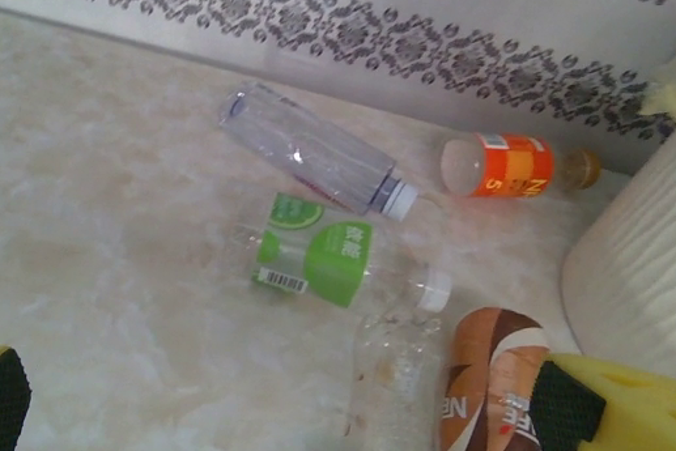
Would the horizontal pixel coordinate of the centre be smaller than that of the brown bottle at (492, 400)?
Yes.
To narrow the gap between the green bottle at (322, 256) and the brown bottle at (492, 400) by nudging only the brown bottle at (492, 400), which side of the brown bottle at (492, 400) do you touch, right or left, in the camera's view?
Right.
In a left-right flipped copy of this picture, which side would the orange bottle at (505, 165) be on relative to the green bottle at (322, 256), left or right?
Left.
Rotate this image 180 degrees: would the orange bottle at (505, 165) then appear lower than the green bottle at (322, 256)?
Yes.
